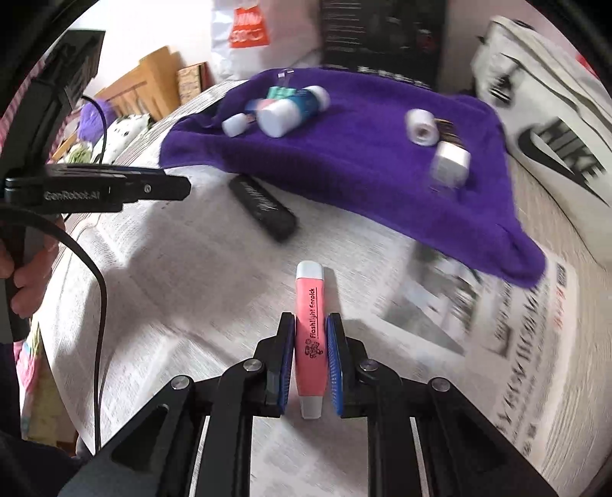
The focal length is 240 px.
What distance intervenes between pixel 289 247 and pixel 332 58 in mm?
388

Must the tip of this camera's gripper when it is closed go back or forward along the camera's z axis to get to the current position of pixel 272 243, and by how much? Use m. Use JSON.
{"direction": "forward", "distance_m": 0.034}

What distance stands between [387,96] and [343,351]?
303 millimetres

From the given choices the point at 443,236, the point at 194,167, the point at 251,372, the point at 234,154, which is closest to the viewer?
the point at 251,372

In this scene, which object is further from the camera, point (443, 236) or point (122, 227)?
point (122, 227)

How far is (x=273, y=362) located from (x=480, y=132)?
0.299 m

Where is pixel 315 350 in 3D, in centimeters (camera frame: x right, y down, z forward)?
(0.2, 4.4, 10.9)

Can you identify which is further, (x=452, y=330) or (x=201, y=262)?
(x=201, y=262)

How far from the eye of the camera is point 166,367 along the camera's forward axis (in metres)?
0.119

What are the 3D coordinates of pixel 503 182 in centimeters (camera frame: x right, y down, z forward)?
(15.4, -6.2, 13.4)

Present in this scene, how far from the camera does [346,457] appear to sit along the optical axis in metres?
0.090

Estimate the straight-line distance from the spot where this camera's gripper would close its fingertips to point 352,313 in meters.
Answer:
0.025

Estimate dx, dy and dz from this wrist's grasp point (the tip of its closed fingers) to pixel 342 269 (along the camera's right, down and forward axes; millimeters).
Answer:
(19, -30, 21)

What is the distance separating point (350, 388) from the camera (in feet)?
0.232

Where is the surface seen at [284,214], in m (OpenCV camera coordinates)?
(-0.019, -0.032, 0.160)

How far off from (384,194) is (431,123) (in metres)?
0.124

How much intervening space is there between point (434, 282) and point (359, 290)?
52 mm

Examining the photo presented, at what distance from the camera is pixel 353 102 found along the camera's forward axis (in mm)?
253

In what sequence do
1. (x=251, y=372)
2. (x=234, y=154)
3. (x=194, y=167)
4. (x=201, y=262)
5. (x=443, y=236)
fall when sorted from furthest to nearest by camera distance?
(x=194, y=167) → (x=234, y=154) → (x=201, y=262) → (x=443, y=236) → (x=251, y=372)

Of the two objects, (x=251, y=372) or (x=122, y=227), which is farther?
(x=122, y=227)

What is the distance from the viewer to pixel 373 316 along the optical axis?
133 mm

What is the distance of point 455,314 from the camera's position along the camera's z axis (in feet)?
0.417

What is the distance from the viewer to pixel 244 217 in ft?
0.585

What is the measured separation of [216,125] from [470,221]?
27.5cm

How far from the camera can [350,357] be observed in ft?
0.277

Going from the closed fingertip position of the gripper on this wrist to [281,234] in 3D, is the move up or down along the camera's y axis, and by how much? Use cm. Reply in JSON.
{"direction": "up", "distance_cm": 5.4}

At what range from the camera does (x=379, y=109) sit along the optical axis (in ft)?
0.791
